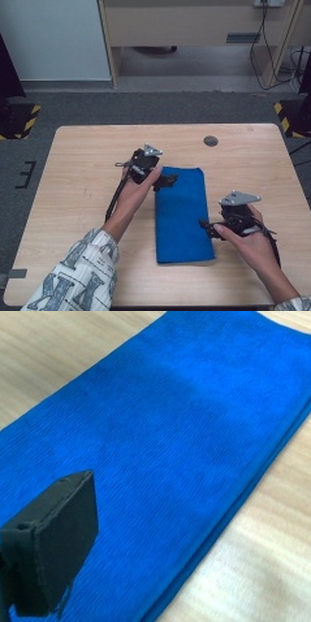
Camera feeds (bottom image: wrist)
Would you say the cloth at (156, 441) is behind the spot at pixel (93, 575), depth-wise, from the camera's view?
yes
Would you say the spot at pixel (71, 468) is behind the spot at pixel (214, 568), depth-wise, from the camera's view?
yes
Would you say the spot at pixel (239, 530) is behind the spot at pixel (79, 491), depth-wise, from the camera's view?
yes
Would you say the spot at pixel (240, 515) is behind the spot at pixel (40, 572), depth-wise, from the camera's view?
yes
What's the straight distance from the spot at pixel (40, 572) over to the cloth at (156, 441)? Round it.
12 centimetres
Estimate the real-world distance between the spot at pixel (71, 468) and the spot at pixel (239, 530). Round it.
11 centimetres
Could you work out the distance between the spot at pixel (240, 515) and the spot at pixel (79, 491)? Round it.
9 centimetres
